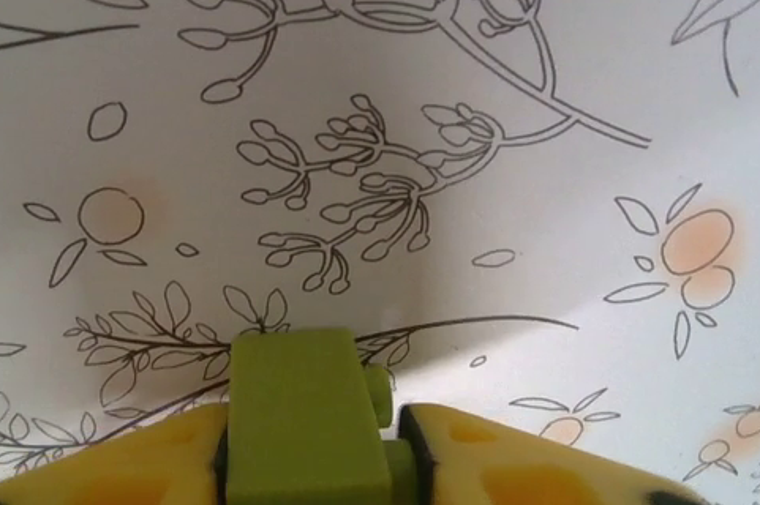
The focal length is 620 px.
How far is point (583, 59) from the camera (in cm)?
8.7
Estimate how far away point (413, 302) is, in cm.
9.9
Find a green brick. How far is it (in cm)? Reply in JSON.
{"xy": [299, 433], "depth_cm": 7.9}
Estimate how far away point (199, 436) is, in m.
0.079
